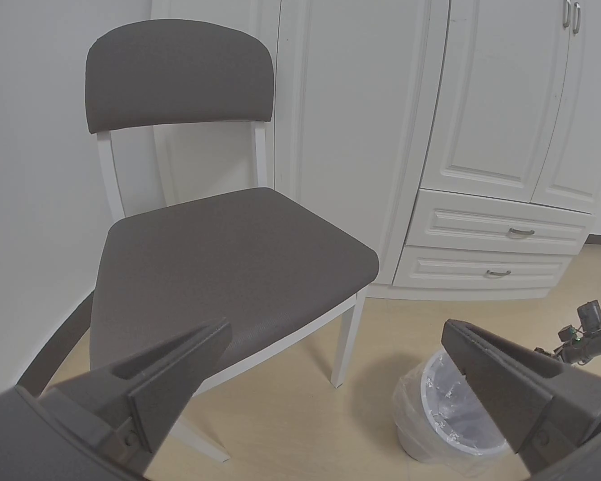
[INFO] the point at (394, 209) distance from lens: 62.0 centimetres
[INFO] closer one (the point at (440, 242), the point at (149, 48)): The point at (149, 48)
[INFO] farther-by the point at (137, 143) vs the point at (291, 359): 14.1 centimetres
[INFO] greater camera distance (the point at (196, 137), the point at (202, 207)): The point at (196, 137)
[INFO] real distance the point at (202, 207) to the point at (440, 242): 65.5 centimetres
